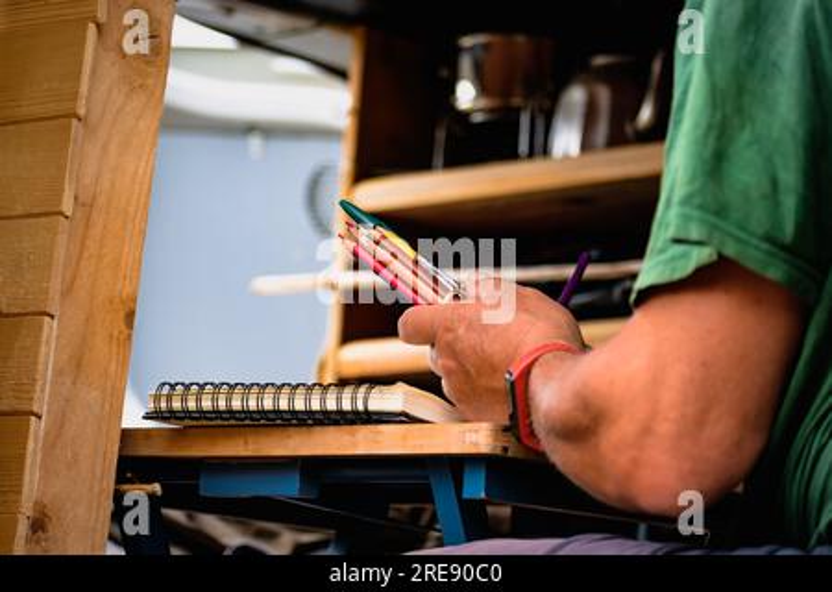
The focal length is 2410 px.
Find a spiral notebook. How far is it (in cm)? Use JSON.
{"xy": [293, 406], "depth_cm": 175.3}
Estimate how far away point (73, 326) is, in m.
1.74
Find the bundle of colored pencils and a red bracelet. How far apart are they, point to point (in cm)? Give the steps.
Bundle of colored pencils: at (413, 263), depth ≈ 175.4 cm
Red bracelet: at (522, 391), depth ≈ 164.8 cm
Offset across the image ≈ 11.6 cm
Depth offset = 175.4 - 164.8 = 10.6 cm
Total distance = √(offset across the image² + depth offset²) = √(11.6² + 10.6²) = 15.7 cm
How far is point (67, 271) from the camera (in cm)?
174.3
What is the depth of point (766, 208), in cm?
150.3
